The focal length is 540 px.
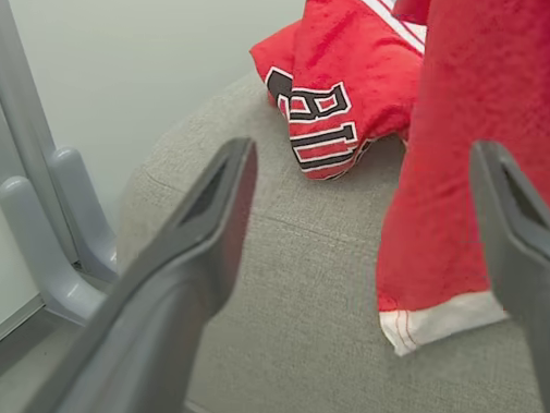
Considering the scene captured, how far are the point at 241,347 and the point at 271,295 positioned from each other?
5.8 cm

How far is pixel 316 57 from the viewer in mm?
360

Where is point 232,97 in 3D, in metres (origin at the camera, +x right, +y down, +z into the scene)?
(-0.038, -0.100, 0.490)

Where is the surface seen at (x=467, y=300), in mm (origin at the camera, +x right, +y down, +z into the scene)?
(105, 51, 287)

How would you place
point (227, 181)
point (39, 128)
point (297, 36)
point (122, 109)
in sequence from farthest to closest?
point (122, 109) > point (39, 128) > point (297, 36) > point (227, 181)

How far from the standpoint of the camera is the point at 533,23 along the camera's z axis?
0.625ft

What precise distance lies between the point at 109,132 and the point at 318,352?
0.483 metres

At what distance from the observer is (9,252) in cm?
66.1

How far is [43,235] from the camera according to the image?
67.5 centimetres

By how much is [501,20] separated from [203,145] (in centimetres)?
28.6

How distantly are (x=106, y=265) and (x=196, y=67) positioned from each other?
32.0 cm

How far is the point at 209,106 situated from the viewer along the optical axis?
19.38 inches

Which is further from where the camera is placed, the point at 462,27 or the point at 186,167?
the point at 186,167

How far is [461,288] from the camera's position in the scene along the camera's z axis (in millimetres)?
270

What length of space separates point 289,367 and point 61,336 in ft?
1.480

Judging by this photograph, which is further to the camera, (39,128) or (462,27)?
(39,128)

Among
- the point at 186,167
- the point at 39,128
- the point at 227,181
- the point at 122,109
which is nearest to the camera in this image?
the point at 227,181

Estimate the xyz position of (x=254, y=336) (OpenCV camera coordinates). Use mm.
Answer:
(-12, 89, 393)

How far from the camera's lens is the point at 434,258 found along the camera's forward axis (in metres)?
0.262

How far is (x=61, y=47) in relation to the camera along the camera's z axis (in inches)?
25.12

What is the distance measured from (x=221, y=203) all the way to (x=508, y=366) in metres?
0.257

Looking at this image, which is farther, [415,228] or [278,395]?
[278,395]

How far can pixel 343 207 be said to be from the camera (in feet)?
1.163
